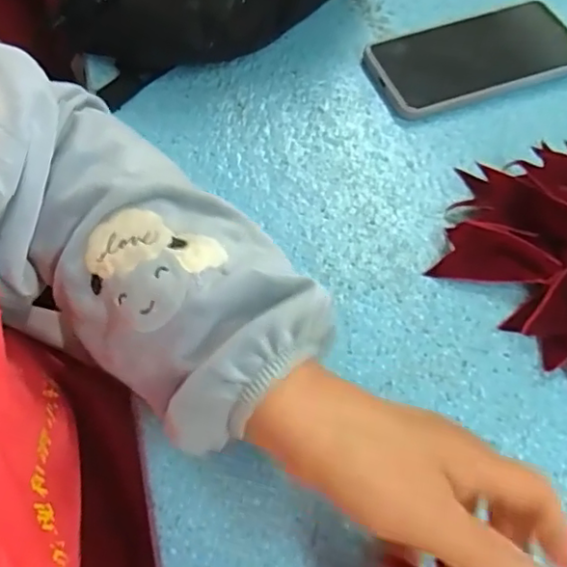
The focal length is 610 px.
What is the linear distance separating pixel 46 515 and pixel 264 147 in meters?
0.273

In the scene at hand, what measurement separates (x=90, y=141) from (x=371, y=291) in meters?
0.197

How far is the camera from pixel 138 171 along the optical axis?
305 mm

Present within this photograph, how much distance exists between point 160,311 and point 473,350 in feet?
0.658

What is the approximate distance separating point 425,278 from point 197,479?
0.187 m

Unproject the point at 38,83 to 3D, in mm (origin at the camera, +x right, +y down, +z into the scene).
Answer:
(-130, -106, 294)

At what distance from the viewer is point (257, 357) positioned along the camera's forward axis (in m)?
0.272

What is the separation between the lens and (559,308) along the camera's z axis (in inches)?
15.30

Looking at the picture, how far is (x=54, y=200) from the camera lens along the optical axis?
302mm

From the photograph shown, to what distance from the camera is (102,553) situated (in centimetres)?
43.6

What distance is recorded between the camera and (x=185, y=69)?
1.507ft

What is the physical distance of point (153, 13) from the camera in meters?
0.426

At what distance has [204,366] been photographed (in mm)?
270

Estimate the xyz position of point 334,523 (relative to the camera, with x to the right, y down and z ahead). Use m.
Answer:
(0.022, 0.120, 0.340)

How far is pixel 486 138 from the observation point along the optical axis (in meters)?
0.461

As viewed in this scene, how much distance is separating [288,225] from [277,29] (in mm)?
146

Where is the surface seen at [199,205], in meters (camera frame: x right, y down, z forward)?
(-0.048, -0.044, 0.319)
